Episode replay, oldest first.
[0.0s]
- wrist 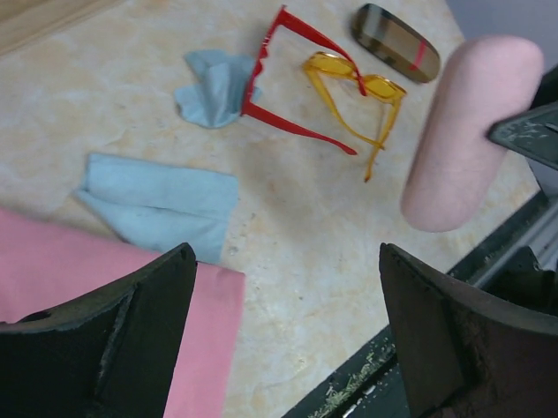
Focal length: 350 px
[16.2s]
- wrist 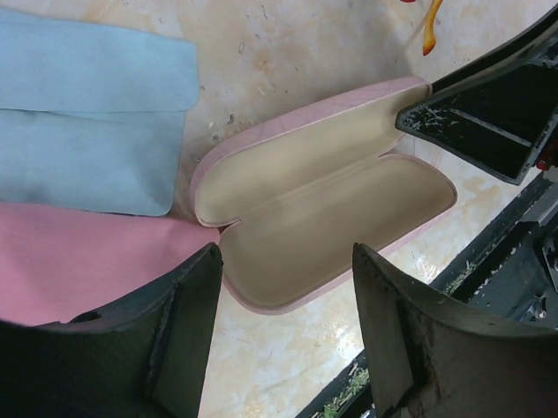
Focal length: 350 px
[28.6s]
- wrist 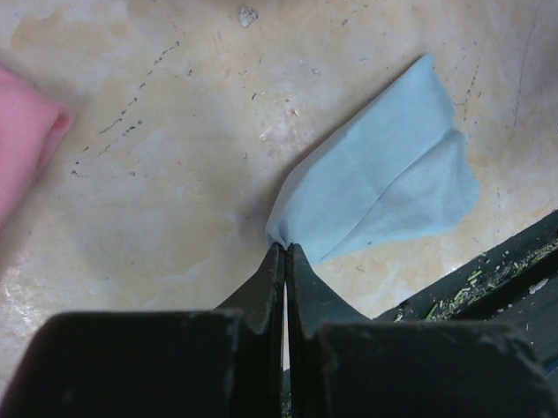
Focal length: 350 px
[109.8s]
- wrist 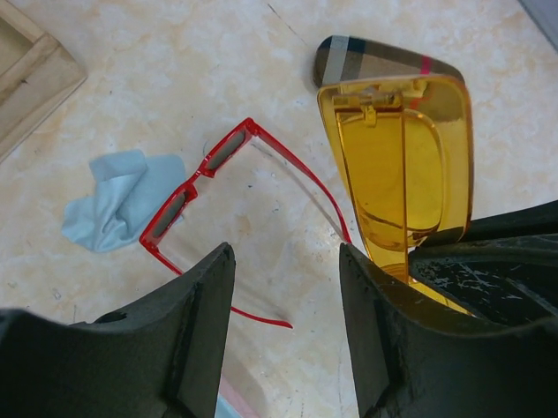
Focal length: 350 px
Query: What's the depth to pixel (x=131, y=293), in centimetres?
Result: 31.2
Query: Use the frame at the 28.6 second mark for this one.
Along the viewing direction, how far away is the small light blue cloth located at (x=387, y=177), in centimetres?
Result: 17.6
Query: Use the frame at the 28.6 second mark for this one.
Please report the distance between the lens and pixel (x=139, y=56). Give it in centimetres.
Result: 13.8
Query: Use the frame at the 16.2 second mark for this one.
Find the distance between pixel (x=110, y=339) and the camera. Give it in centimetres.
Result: 5.8
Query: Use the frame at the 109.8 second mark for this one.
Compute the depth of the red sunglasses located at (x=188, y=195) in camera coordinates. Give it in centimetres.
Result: 31.4
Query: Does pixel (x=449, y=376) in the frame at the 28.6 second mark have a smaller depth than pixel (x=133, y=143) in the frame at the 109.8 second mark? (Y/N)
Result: Y
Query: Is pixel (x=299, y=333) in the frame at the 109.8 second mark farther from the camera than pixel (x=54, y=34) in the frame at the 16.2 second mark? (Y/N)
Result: Y
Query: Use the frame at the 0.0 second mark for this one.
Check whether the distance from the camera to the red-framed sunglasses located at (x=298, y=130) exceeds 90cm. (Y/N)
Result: N
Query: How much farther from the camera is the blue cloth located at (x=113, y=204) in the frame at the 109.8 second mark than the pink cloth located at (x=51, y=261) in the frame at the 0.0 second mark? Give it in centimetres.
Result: 4.5
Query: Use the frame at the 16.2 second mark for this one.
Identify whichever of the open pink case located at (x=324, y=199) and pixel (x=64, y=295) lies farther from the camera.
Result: open pink case located at (x=324, y=199)
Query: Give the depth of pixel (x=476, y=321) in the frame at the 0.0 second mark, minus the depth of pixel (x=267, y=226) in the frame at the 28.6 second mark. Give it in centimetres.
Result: -7.9
